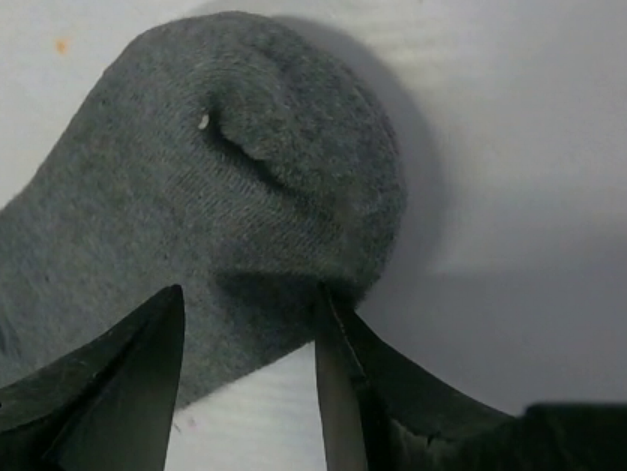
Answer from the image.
Measure the surface at 419,320 to the surface at 372,383, straight line. A rough figure will do.
Answer:
Straight line: 6 centimeters.
The surface at 372,383 is how far from the camera? A rough figure will do.
Answer:
9 centimeters.
Depth check: which is nearer the camera, the surface at 102,135 or the surface at 363,221?
Answer:
The surface at 363,221.
At what distance from the camera does the surface at 60,306 appear? A rough figure will do.
Answer:
19 centimeters, roughly.
How far is the surface at 419,320 from where the picture was taken? A rough figure will do.
Answer:
Depth: 15 centimeters.
Between the surface at 288,465 and the surface at 536,393, which is nearer the lens?
Answer:
The surface at 536,393 is in front.
What's the length of the vector from the surface at 363,221 to the surface at 102,135? A rough figure will do.
Answer:
Close to 8 centimeters.
